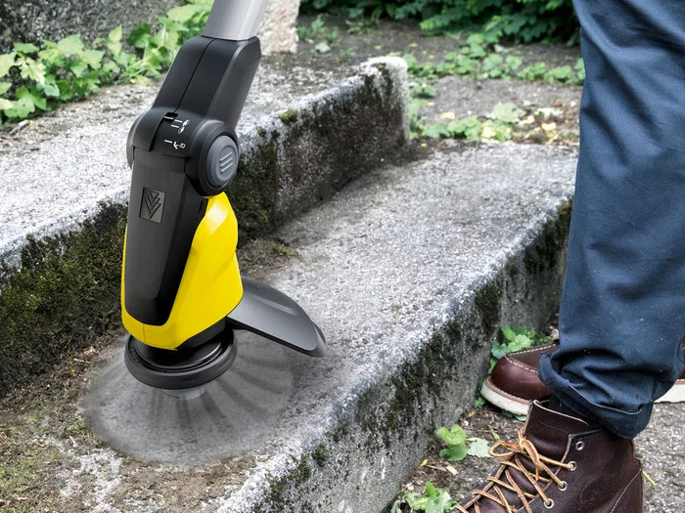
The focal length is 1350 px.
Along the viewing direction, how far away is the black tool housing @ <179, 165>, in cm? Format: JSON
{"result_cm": 120.3}
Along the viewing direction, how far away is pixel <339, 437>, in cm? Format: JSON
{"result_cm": 137.9}
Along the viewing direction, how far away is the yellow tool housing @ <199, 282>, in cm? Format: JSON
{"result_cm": 124.0}
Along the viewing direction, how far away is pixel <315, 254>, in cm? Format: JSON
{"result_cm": 169.4}
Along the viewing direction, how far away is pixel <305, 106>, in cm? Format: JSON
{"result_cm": 179.0}
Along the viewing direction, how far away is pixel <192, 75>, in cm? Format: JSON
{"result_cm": 122.5}
